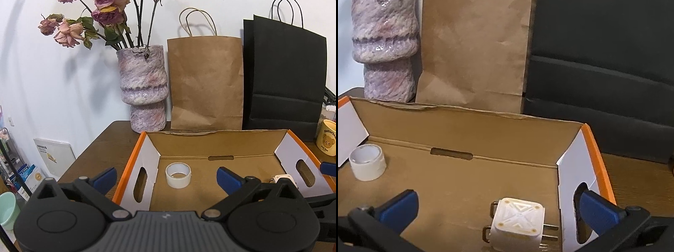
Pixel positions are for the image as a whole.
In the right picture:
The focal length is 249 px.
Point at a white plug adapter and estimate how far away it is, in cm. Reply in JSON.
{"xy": [517, 225], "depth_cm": 19.1}
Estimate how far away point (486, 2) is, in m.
0.347
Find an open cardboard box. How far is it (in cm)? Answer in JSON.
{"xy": [466, 120], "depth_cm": 29.8}
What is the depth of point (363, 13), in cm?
33.2
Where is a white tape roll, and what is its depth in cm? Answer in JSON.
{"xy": [367, 162], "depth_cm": 25.2}
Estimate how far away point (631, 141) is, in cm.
33.8
